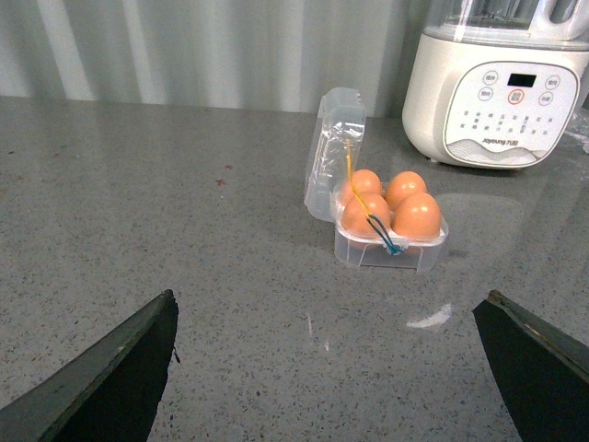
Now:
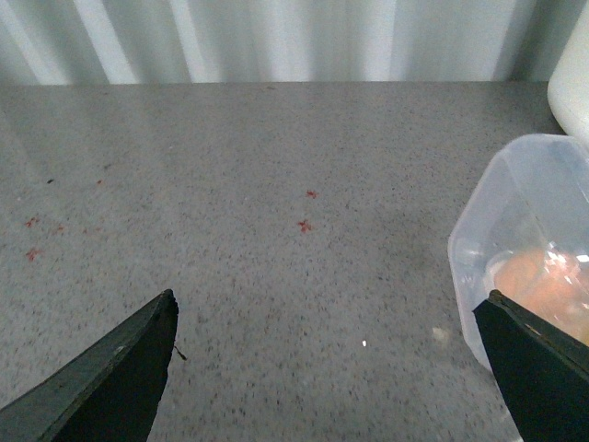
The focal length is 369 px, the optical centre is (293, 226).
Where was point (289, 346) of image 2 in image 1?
[199, 236]
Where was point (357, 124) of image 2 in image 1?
[270, 133]
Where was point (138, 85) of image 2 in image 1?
[94, 101]
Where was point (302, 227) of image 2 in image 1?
[218, 183]
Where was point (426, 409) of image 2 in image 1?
[286, 262]
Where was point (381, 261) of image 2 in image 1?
[272, 199]
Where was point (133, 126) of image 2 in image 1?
[88, 125]
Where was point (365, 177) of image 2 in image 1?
[270, 160]
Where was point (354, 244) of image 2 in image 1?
[255, 191]
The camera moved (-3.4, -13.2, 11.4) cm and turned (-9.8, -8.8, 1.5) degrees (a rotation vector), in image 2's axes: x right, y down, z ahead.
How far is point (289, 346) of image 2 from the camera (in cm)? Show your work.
In image 1: (199, 236)
Lens distortion: small
Corrected for the turn = (199, 236) rotated by (9.8, 8.8, -1.5) degrees = (257, 175)
Disparity in y = 175 − 346 = -171 px
Pixels from centre = 175 − 226 = -51 px
Depth = (focal length × move down − pixels from centre × move ahead) ÷ disparity = (369 × (-13.2) − (-51) × 11.4) ÷ (-171) = (-4870.8 − (-581.4)) ÷ (-171) = -4289.4 ÷ (-171) = 25.1 cm
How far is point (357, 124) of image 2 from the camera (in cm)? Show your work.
In image 1: (270, 133)
Lens distortion: small
Corrected for the turn = (270, 133) rotated by (9.8, 8.8, -1.5) degrees = (324, 62)
Disparity in y = 62 − 124 = -62 px
Pixels from centre = 62 − 226 = -164 px
Depth = (focal length × move down − pixels from centre × move ahead) ÷ disparity = (369 × (-13.2) − (-164) × 11.4) ÷ (-62) = (-4870.8 − (-1869.6)) ÷ (-62) = -3001.2 ÷ (-62) = 48.4 cm
